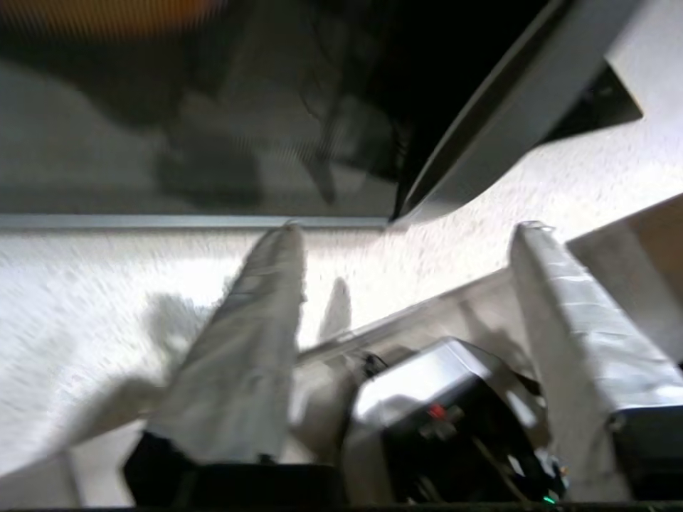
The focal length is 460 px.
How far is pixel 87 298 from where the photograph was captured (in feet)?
0.984

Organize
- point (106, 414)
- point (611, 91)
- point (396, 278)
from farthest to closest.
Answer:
point (611, 91), point (396, 278), point (106, 414)

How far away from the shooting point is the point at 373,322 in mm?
345

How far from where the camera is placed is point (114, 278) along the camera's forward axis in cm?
30.8

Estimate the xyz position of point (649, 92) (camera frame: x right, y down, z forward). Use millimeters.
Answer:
(369, -196, 535)

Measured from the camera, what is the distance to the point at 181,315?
0.311m

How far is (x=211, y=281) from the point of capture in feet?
1.060

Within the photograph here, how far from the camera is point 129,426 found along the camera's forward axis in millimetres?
285

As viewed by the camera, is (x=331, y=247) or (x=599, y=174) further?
(x=599, y=174)

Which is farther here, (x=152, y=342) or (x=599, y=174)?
(x=599, y=174)

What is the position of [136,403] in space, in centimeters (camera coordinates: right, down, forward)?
(-12.5, 9.0, 28.7)

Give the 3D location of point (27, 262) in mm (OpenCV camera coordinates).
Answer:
(-196, 4, 298)

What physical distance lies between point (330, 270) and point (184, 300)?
0.104 meters

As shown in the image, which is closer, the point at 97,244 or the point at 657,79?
the point at 97,244

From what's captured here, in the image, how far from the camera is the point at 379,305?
0.350 metres

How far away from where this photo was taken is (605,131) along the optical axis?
0.484m

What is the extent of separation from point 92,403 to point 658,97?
0.652m

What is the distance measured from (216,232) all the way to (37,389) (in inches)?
5.61

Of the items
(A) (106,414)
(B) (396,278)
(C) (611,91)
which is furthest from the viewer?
(C) (611,91)

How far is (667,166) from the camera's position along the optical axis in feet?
1.637

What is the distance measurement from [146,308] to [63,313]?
0.047 metres

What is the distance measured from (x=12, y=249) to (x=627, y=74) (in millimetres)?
632

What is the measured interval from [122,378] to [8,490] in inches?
3.17
